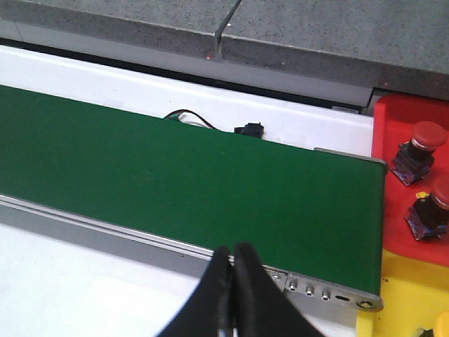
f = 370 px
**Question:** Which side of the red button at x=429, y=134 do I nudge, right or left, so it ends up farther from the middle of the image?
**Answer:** left

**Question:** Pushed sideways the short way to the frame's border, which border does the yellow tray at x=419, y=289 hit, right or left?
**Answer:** right

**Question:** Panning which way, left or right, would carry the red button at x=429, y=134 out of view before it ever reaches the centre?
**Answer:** left

